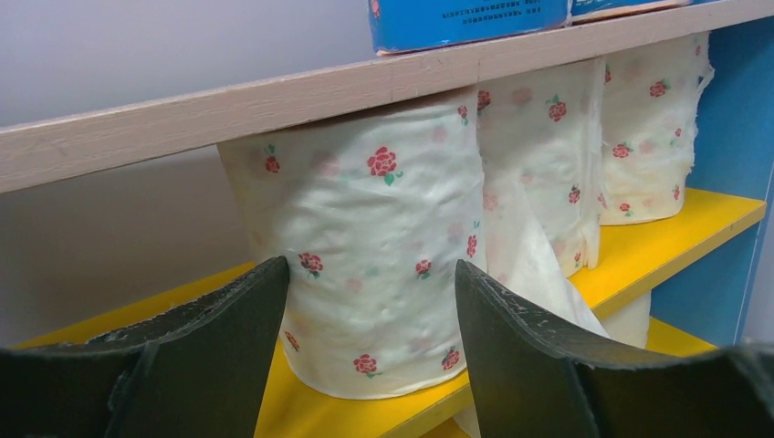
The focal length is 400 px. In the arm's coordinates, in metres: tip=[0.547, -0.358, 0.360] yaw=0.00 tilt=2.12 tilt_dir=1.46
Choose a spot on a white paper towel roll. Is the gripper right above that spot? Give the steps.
White paper towel roll: pixel (356, 186)
Where the gripper would land: (395, 389)
Offset right in the picture ≈ 0.002 m
Offset up in the picture ≈ -0.011 m, after correcting for the viewing angle (in raw pixels, the point is above the landing spot)
Picture right, in the arm's axes = (cos(yaw), sin(yaw)) = (cos(0.00), sin(0.00)) = (1.000, 0.000)
Picture up, in the arm's axes = (-sin(yaw), cos(yaw)) = (0.000, 1.000)
Move = offset right · picture right + offset up · picture up = 0.002 · (1.000, 0.000) + (-0.011) · (0.000, 1.000) = (0.002, -0.011) m
New position = tip + move = (0.547, -0.358) + (0.002, -0.011) = (0.549, -0.369) m
Length of the move = √(0.002² + (-0.011)²) = 0.011 m
Lined up (within 0.02 m)? 0.011 < 0.02, so yes
